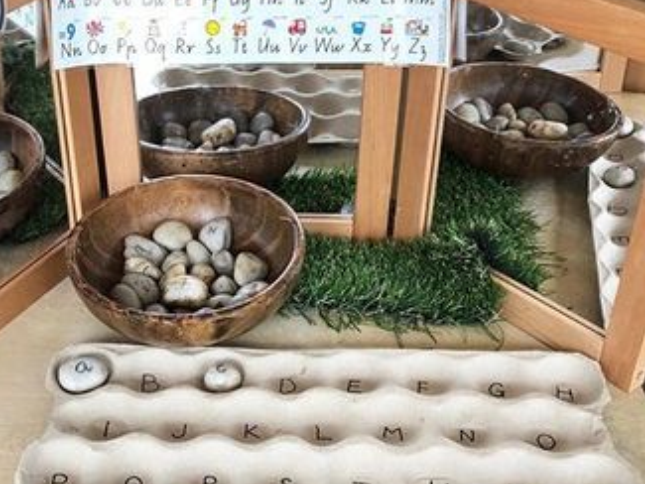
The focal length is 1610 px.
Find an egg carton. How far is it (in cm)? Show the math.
Location: (302, 451)
Edge pixels: (16, 475), (600, 427)
Apparent span = sqrt((600 - 16)^2 + (475 - 427)^2) = 586 px
True span: about 39.2 cm
Depth = focal length * true span / apparent span = 1610 * 39.2 / 586 = 107.7 cm
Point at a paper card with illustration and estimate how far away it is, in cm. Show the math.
Location: (251, 12)
Edge pixels: (52, 12), (449, 12)
Apparent span = 449 - 52 = 397 px
True span: about 27.5 cm
Depth = focal length * true span / apparent span = 1610 * 27.5 / 397 = 111.5 cm
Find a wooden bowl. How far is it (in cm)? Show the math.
Location: (195, 211)
Edge pixels: (68, 266), (302, 241)
Apparent span = sqrt((302 - 68)^2 + (266 - 241)^2) = 235 px
True span: about 17.4 cm
Depth = focal length * true span / apparent span = 1610 * 17.4 / 235 = 119.2 cm
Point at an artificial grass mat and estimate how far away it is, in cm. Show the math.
Location: (419, 262)
Edge pixels: (304, 266), (538, 242)
Apparent span = sqrt((538 - 304)^2 + (266 - 242)^2) = 235 px
True span: about 17.7 cm
Depth = focal length * true span / apparent span = 1610 * 17.7 / 235 = 121.3 cm
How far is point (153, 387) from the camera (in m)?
1.135
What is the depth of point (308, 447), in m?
1.081
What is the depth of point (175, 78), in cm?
117.8
